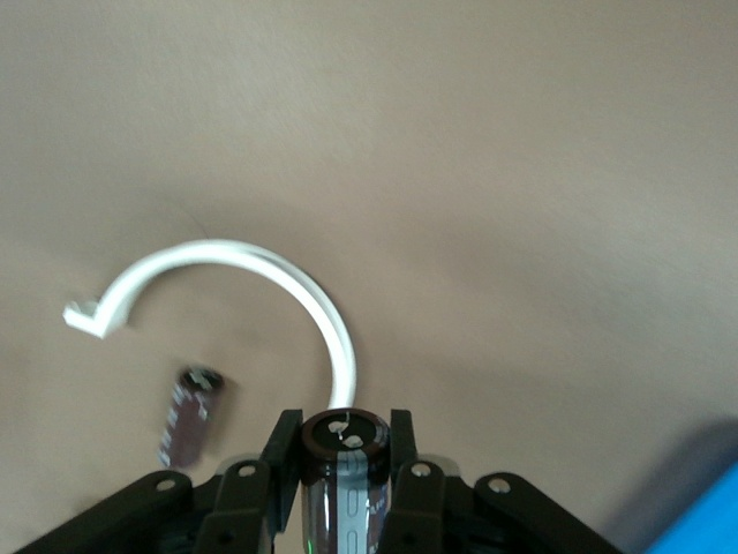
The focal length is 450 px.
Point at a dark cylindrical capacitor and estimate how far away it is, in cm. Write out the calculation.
Pixel: (198, 387)
Edge pixels: (168, 411), (208, 424)
Size in pixels = sqrt((208 - 168)^2 + (424 - 411)^2) = 42 px
Physical size: about 2.5 cm
Depth = focal length * physical size / size in pixels = 450 * 2.5 / 42 = 26.8 cm
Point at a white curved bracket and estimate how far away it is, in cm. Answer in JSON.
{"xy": [96, 317], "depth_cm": 26.6}
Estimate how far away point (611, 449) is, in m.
0.289
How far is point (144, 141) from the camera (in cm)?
26.2
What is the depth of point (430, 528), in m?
0.088
